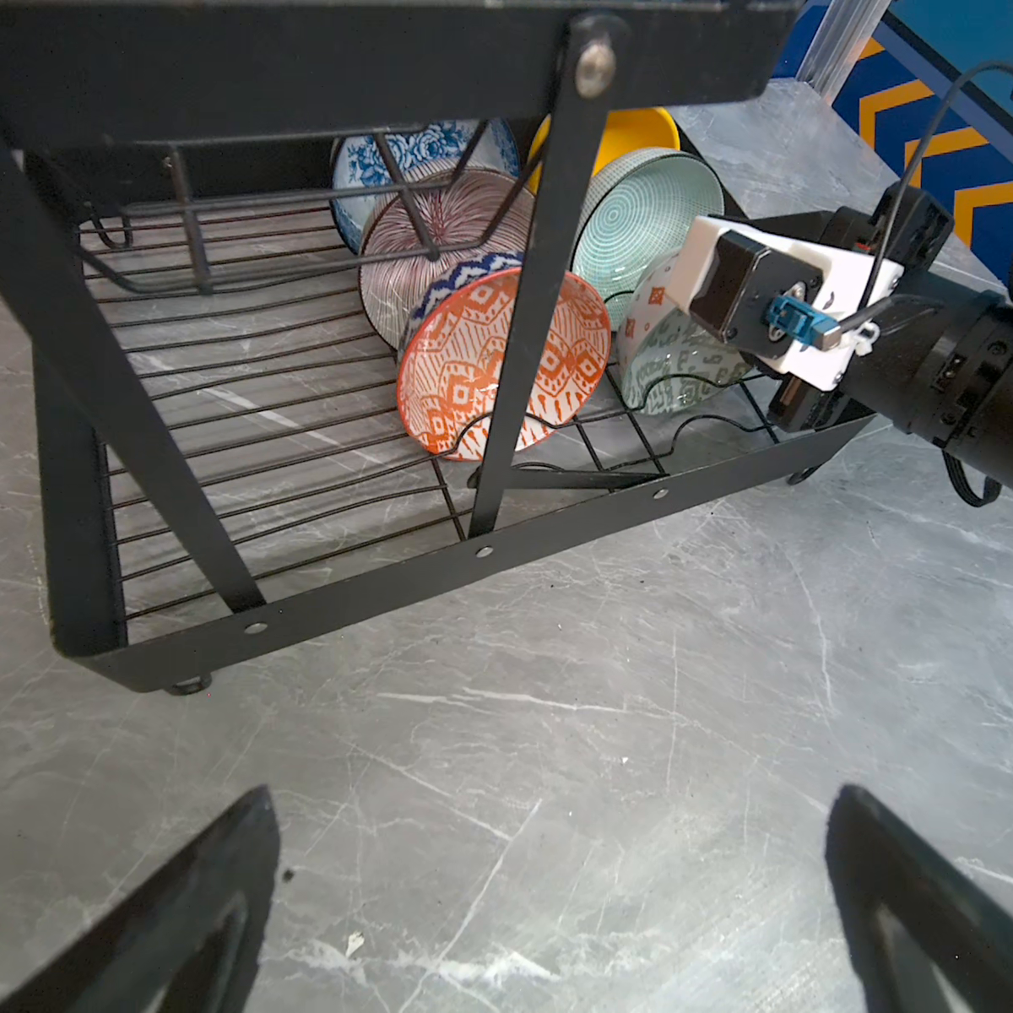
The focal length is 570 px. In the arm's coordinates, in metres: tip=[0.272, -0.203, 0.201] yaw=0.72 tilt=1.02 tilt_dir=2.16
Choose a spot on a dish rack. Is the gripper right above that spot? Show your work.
Dish rack: pixel (253, 515)
Where the gripper would land: (459, 846)
Gap right in the picture ≈ -0.118 m
Gap up in the picture ≈ 0.141 m
Picture right, in the arm's axes = (cos(yaw), sin(yaw)) = (cos(0.72), sin(0.72)) = (0.752, 0.659)
Picture up, in the arm's axes = (-sin(yaw), cos(yaw)) = (-0.659, 0.752)
Move = gap right × picture right + gap up × picture up = -0.118 × (0.752, 0.659) + 0.141 × (-0.659, 0.752) = (-0.182, 0.028) m
New position = tip + move = (0.272, -0.203) + (-0.182, 0.028) = (0.090, -0.175) m
Distance to move = √((-0.182)² + 0.028²) = 0.184 m
Lined up (within 0.02 m)? 0.184 ≥ 0.02, so no
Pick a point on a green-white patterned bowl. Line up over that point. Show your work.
Green-white patterned bowl: pixel (653, 187)
Where the gripper would land: (459, 846)
Gap right in the picture ≈ 0.088 m
Gap up in the picture ≈ 0.337 m
Picture right, in the arm's axes = (cos(yaw), sin(yaw)) = (cos(0.72), sin(0.72)) = (0.752, 0.659)
Picture up, in the arm's axes = (-sin(yaw), cos(yaw)) = (-0.659, 0.752)
Move = gap right × picture right + gap up × picture up = 0.088 × (0.752, 0.659) + 0.337 × (-0.659, 0.752) = (-0.156, 0.311) m
New position = tip + move = (0.272, -0.203) + (-0.156, 0.311) = (0.116, 0.108) m
Distance to move = √((-0.156)² + 0.311²) = 0.348 m
Lined up before the move (within 0.02 m)? 0.348 ≥ 0.02, so no
